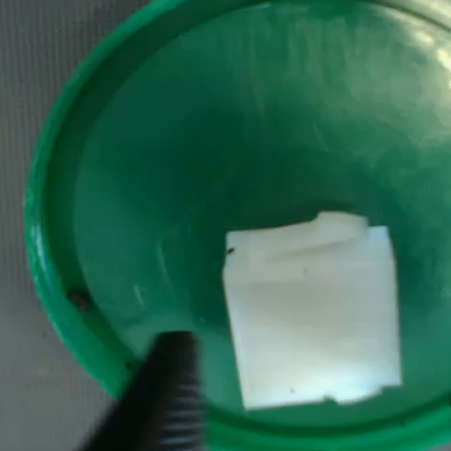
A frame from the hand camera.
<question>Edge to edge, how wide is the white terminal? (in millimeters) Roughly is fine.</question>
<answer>26</answer>
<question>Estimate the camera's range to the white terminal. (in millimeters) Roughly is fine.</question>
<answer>126</answer>
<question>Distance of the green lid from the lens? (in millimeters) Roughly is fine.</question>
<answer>121</answer>
